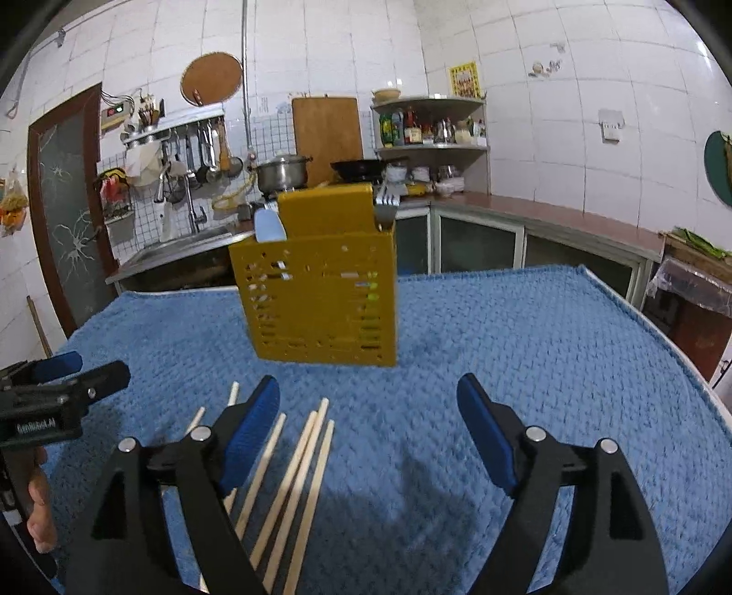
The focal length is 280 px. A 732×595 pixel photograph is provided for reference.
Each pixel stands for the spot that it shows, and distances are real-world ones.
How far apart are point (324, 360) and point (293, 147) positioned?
61.58 inches

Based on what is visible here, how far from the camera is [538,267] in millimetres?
452

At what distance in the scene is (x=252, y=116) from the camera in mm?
1254

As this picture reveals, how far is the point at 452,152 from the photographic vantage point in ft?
5.522

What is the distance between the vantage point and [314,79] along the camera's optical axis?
132.5 centimetres

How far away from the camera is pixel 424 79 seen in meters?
1.646

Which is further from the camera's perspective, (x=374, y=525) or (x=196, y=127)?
(x=196, y=127)

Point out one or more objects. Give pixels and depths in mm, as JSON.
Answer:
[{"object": "wooden chopsticks", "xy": [298, 462], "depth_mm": 173}, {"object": "yellow slotted utensil holder", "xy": [320, 302], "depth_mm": 250}, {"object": "bench", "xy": [572, 348], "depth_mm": 253}]

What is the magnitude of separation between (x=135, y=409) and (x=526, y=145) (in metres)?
1.867

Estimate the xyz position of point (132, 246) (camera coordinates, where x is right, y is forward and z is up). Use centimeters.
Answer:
(-133.2, 116.8, 30.9)

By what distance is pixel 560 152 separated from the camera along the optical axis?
1.083 meters

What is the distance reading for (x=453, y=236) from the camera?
1313 mm

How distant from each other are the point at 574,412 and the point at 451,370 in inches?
4.98

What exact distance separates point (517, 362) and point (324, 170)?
1.615 meters

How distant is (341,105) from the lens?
1.459 meters

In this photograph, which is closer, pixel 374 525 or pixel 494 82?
pixel 374 525

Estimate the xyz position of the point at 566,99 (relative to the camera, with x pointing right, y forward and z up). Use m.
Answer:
(1.044, 0.896, 1.050)

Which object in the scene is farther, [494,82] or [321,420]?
[494,82]
